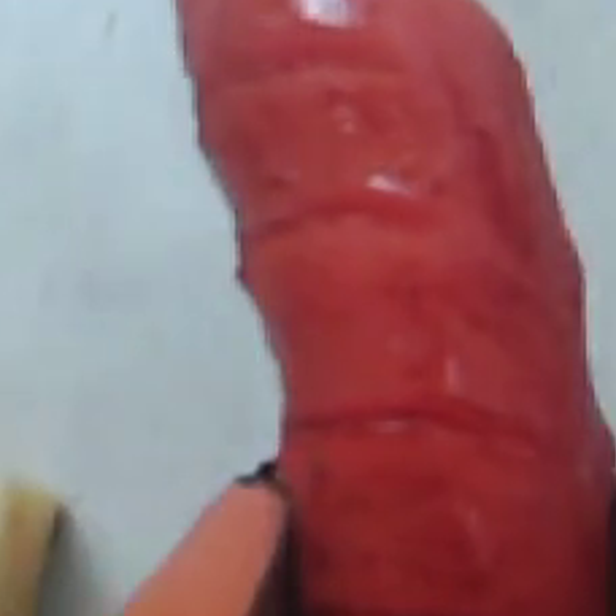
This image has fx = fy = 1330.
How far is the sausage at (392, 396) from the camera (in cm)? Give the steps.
True size ≈ 2.4 cm
Edge pixels: (285, 411), (587, 369)
Size in the image = √((587 - 285)² + (411 - 369)²) = 305 px
Distance from the camera = focal length · true size / size in the image = 1330 · 2.4 / 305 = 10.5 cm
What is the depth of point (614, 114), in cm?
24.0
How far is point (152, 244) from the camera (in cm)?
23.1
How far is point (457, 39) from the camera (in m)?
0.11
